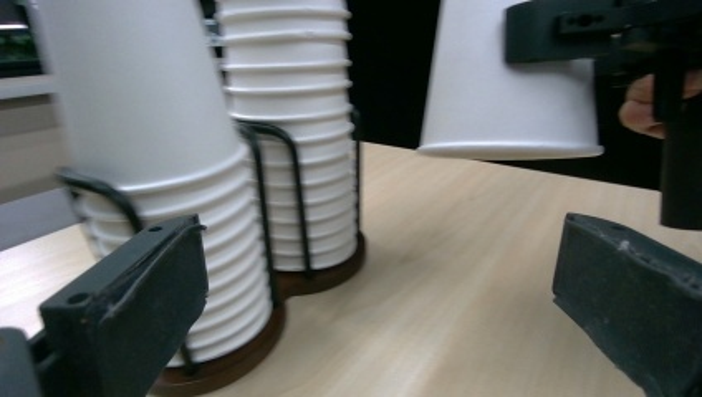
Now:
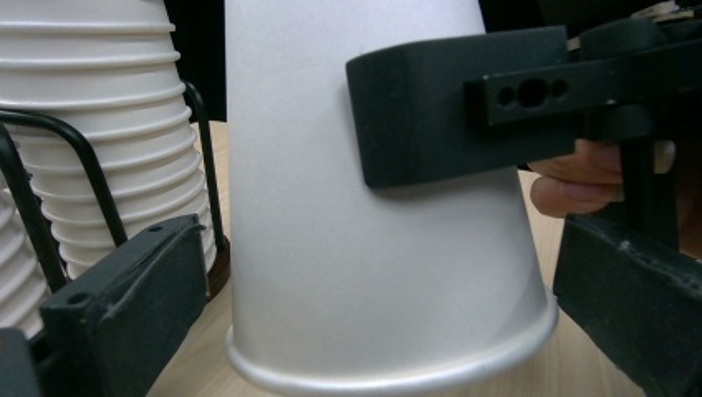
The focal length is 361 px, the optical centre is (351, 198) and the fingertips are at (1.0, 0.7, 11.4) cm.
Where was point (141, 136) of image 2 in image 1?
[323, 141]
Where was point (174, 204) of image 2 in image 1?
[338, 195]
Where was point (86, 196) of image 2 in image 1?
[289, 184]
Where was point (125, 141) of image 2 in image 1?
[314, 144]
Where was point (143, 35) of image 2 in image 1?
[332, 69]
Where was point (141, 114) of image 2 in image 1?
[325, 126]
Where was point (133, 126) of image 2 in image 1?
[320, 134]
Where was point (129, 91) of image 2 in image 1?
[321, 109]
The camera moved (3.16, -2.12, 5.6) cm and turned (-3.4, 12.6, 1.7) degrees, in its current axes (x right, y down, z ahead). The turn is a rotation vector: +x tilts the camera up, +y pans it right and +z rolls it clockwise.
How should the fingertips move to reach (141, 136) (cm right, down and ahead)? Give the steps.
Same point in image 1: (323, 141)
Lens distortion: small
Without the rotation = (323, 141) rotated by (3.4, -12.6, -1.7) degrees = (237, 118)
Shift in x = 237 − 141 = 96 px
Pixels from centre = 237 − 351 = -114 px
Depth = (focal length × move right − pixels from centre × move ahead) ÷ shift = (361 × 3.16 − (-114) × 5.6) ÷ 96 = (1140.76 − (-638.4)) ÷ 96 = 1779.16 ÷ 96 = 18.5 cm
Right of the camera = (x − centre x) × depth ÷ focal length = (141 − 351) × 18.5 ÷ 361 = -10.8 cm
Down from the camera = (y − centre y) × depth ÷ focal length = (136 − 198) × 18.5 ÷ 361 = -3.2 cm
From the fingertips = (right, down, depth) − fingertips = (-10.8, -3.2, 18.5) − (1.0, 0.7, 11.4) = (-11.8, -3.9, 7.1) cm
Between the fingers? no
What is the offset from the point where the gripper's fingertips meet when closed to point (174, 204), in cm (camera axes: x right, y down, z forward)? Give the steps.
Same point in image 1: (338, 195)
Lens distortion: small
Without the rotation = (338, 195) rotated by (3.4, -12.6, -1.7) degrees = (256, 175)
Shift in x = 256 − 174 = 82 px
Pixels from centre = 256 − 351 = -95 px
Depth = (focal length × move right − pixels from centre × move ahead) ÷ shift = (361 × 3.16 − (-95) × 5.6) ÷ 82 = (1140.76 − (-532)) ÷ 82 = 1672.76 ÷ 82 = 20.4 cm
Right of the camera = (x − centre x) × depth ÷ focal length = (174 − 351) × 20.4 ÷ 361 = -10.0 cm
Down from the camera = (y − centre y) × depth ÷ focal length = (204 − 198) × 20.4 ÷ 361 = 0.3 cm
From the fingertips = (right, down, depth) − fingertips = (-10.0, 0.3, 20.4) − (1.0, 0.7, 11.4) = (-11.0, -0.4, 9.0) cm
Between the fingers? no
